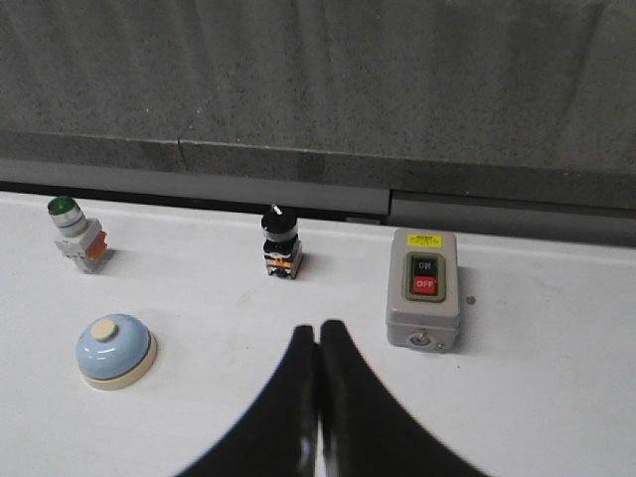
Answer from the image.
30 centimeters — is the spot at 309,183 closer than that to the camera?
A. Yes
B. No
B. No
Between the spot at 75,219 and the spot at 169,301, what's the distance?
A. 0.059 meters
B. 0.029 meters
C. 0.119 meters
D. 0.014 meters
C. 0.119 meters
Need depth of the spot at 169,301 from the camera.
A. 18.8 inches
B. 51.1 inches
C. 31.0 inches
A. 18.8 inches
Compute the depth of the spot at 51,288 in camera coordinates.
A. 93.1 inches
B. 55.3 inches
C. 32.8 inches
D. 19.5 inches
D. 19.5 inches
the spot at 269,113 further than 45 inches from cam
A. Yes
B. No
B. No
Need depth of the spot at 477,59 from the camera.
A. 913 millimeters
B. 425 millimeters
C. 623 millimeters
C. 623 millimeters
